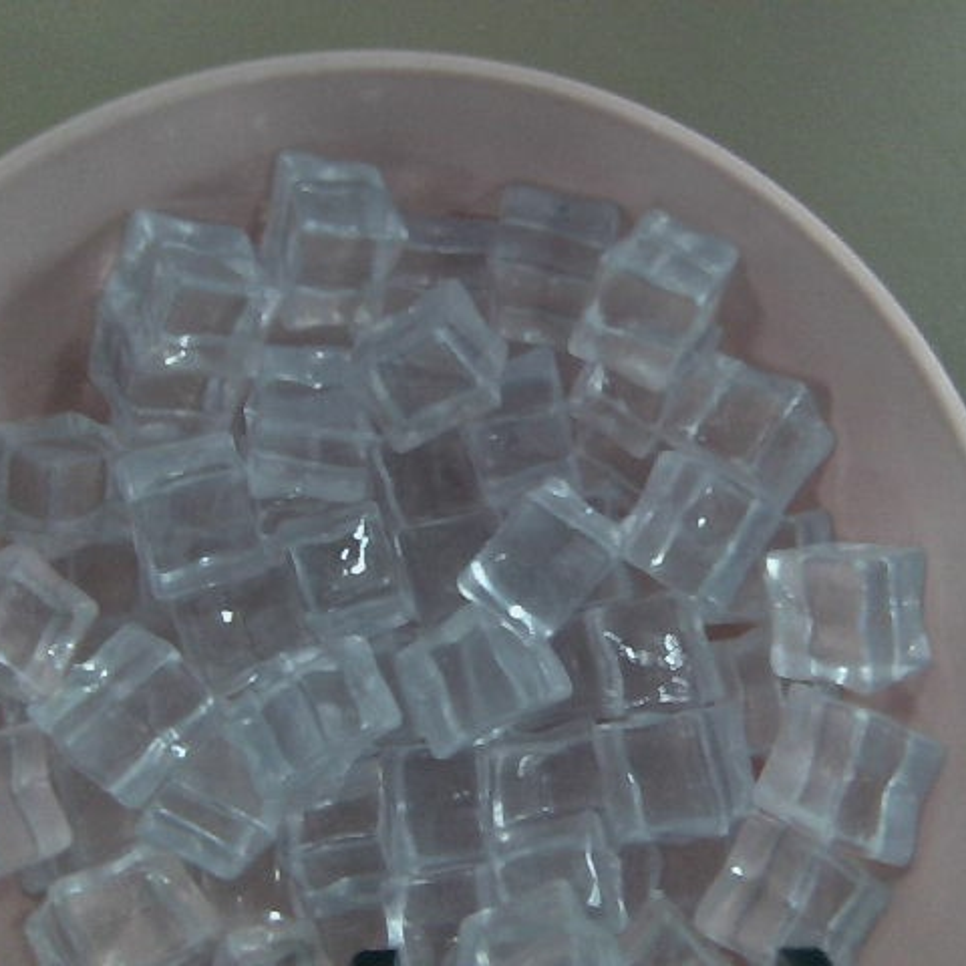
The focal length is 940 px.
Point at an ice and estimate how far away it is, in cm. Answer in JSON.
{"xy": [850, 773], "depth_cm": 16.4}
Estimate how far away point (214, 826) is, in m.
0.169
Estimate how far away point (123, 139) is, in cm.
14.7
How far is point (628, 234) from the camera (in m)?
0.175
